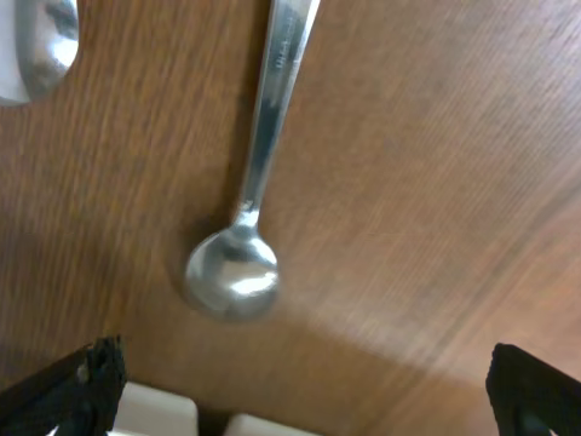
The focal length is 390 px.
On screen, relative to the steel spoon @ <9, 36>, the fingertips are lower.
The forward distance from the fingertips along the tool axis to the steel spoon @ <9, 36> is 7.8 centimeters.
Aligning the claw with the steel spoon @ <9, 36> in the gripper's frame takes 10.4 centimeters to the left and 7.2 centimeters up.
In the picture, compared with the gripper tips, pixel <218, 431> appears lower.
